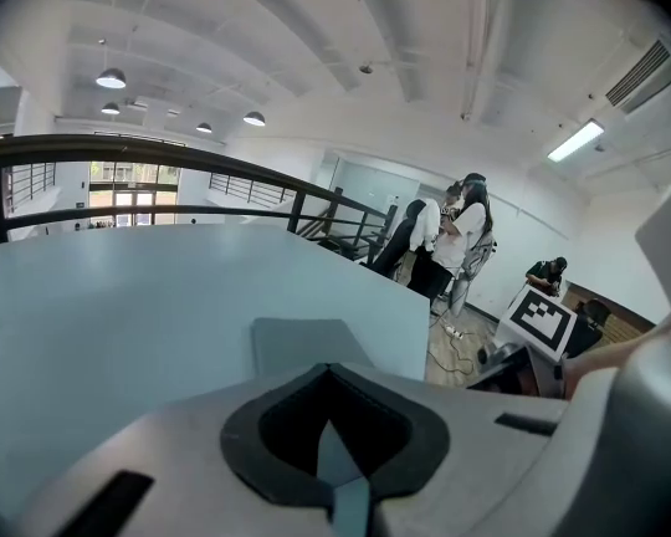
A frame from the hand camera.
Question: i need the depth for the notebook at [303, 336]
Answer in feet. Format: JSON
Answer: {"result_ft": 0.9}

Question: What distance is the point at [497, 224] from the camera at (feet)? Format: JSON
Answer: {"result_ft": 9.8}

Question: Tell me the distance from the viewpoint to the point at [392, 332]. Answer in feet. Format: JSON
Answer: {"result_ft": 1.2}

